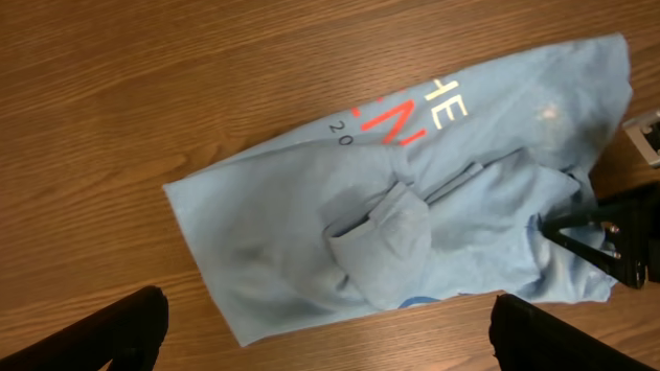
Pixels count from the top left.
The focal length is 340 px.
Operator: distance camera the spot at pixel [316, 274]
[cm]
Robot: Its depth is about 36.0 cm.
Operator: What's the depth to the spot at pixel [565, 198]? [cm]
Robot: Approximately 32.2 cm.
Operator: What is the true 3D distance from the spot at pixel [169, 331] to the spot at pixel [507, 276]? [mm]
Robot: 365 mm or so.
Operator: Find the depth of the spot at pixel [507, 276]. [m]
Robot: Close to 0.338 m.
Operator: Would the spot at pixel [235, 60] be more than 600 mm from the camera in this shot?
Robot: Nope.
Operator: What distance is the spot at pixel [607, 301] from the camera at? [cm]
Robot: About 35.3 cm.
